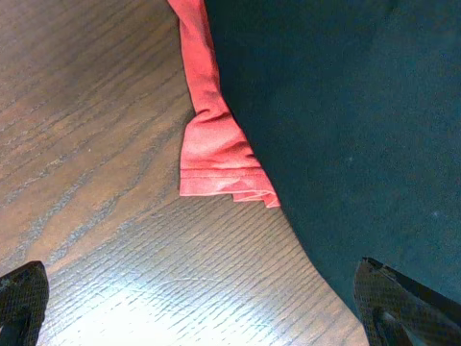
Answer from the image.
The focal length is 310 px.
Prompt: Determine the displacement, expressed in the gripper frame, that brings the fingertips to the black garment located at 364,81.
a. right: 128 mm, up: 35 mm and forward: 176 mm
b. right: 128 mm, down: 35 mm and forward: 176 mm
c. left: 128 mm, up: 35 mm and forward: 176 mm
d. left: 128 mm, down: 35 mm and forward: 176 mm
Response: a. right: 128 mm, up: 35 mm and forward: 176 mm

